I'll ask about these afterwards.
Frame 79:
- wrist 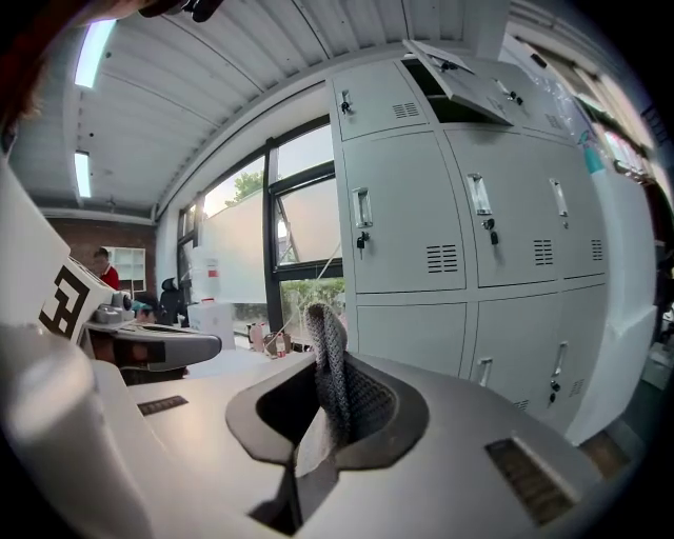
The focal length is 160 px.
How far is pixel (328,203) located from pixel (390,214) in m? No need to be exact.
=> 1.1 m.
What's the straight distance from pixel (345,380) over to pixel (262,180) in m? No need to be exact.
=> 2.0 m.
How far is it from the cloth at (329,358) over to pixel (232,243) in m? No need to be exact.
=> 2.1 m.
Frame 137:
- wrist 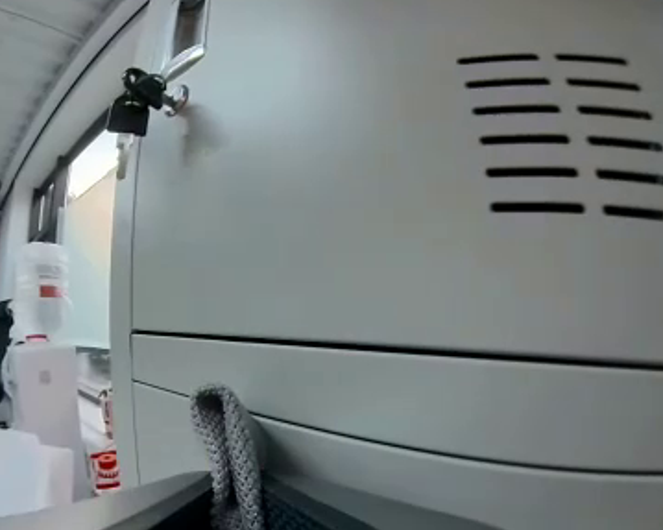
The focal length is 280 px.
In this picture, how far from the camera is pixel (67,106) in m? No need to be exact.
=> 1.5 m.
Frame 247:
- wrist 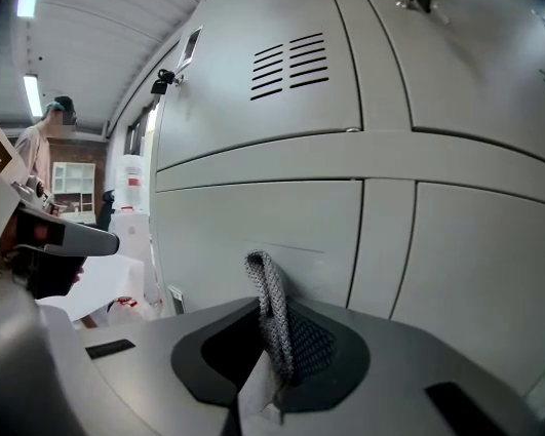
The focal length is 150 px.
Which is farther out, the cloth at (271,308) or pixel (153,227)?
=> Pixel (153,227).
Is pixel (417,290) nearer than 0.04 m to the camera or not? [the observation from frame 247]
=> No.
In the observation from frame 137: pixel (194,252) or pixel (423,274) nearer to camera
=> Pixel (423,274).
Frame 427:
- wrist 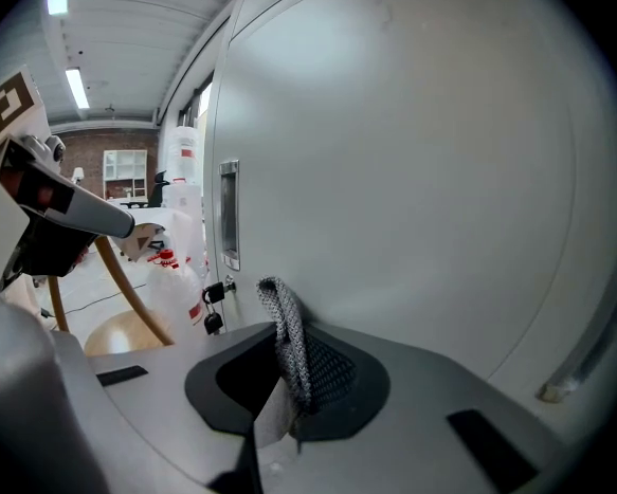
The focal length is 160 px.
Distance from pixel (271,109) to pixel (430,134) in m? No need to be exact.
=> 0.1 m.
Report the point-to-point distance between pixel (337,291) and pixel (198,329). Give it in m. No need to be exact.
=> 0.8 m.
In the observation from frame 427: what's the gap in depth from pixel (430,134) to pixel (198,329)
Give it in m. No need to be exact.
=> 0.6 m.
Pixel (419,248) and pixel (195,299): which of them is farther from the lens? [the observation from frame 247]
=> Pixel (195,299).
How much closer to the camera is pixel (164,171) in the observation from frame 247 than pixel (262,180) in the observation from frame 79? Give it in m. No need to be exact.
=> 1.3 m.
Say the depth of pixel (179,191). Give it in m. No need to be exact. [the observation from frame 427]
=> 1.0 m.
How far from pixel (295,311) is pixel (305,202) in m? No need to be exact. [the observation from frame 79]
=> 1.0 m.
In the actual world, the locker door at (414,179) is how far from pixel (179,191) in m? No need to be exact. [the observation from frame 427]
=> 1.4 m.
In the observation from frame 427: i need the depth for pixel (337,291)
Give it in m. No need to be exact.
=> 0.1 m.
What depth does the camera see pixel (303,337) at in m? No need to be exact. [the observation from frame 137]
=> 0.1 m.
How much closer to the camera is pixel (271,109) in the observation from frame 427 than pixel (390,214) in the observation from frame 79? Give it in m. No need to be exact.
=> 0.3 m.
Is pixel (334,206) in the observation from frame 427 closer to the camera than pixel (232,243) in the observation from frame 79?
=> Yes.
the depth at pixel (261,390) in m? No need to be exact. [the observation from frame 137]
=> 0.1 m.
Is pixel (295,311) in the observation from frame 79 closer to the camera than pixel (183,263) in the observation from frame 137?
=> No.
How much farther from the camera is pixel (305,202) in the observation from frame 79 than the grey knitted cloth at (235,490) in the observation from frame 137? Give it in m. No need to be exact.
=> 1.3 m.
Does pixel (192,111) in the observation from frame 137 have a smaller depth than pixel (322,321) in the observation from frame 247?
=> No.
